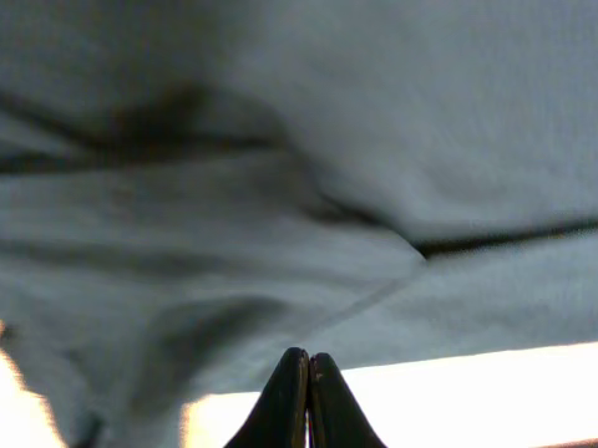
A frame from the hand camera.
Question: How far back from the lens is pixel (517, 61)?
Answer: 15.6 centimeters

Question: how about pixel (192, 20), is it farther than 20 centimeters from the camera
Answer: no

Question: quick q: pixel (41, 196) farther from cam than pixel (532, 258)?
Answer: no

